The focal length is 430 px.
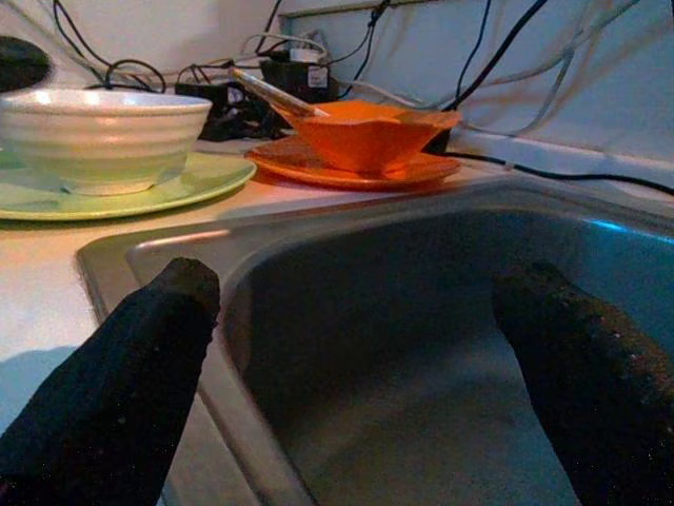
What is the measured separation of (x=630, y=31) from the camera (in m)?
0.392

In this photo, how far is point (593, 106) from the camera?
43.8 cm

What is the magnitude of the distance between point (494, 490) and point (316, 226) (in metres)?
0.237

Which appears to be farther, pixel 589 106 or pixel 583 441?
pixel 589 106

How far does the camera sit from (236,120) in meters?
0.616

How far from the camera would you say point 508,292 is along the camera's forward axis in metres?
0.091

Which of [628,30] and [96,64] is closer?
[628,30]

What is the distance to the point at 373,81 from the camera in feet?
2.293

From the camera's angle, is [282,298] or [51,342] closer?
[51,342]

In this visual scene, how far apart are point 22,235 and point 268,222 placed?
143 mm

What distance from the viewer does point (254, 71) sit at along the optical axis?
743 millimetres

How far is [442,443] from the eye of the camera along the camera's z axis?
0.350m

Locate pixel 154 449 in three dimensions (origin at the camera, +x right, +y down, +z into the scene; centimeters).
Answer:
(-3.0, 3.4, 6.9)

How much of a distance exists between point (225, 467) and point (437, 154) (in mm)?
510

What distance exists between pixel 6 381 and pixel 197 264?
9.7 centimetres

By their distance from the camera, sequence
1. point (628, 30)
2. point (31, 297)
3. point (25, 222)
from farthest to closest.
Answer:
point (628, 30) > point (25, 222) > point (31, 297)

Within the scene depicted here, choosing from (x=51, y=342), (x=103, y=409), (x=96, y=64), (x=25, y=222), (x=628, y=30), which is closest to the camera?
(x=103, y=409)

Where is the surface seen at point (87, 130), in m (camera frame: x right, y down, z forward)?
(-0.148, -0.068, 0.250)

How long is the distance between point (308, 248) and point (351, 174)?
16.6 centimetres

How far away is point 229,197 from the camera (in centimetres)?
33.3

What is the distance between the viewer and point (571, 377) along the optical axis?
7.2cm

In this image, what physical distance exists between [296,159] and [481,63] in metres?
0.254

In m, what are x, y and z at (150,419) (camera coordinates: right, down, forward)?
(-0.030, 0.028, 0.068)
